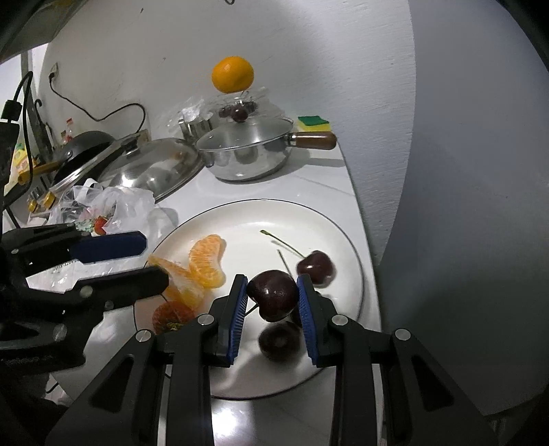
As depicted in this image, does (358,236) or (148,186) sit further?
(148,186)

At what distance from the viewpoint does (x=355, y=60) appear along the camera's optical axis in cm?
39.9

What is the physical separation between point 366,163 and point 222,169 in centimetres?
48.1

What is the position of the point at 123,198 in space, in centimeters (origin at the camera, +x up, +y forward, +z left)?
(3.5, 22.9, 19.8)

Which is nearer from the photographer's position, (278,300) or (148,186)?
(278,300)

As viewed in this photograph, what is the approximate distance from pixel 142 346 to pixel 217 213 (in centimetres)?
17.2

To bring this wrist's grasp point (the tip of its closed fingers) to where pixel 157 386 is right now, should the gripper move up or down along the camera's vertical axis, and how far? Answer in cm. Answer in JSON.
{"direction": "down", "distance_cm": 2.2}

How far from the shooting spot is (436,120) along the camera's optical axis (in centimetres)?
22.7

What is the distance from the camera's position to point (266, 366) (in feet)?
0.386

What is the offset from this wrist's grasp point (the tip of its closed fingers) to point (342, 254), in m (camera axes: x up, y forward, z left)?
(0.013, 0.033, -0.056)

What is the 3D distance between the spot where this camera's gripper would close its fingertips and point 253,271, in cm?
6.0

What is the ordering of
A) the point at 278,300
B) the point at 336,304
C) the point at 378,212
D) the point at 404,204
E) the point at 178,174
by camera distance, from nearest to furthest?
the point at 278,300 < the point at 336,304 < the point at 178,174 < the point at 404,204 < the point at 378,212

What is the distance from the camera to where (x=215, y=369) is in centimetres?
11.7

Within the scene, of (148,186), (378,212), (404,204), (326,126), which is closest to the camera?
(148,186)

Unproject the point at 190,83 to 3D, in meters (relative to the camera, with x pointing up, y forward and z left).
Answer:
(0.428, 0.501, 0.248)

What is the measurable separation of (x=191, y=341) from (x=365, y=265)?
0.543ft

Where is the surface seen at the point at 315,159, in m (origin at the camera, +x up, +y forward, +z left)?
(0.117, 0.361, -0.078)

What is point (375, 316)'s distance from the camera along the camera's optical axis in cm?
14.3

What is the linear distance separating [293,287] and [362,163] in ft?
1.972

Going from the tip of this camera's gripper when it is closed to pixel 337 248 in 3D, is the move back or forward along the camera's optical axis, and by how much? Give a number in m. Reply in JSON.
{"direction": "forward", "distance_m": 0.040}

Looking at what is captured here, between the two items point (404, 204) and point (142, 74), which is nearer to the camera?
point (404, 204)

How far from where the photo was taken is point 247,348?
0.132 meters

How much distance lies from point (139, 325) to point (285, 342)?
0.363ft

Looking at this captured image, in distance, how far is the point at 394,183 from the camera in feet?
2.024

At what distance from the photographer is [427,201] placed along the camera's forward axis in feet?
0.993

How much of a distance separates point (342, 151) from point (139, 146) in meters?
0.552

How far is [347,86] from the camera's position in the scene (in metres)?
0.456
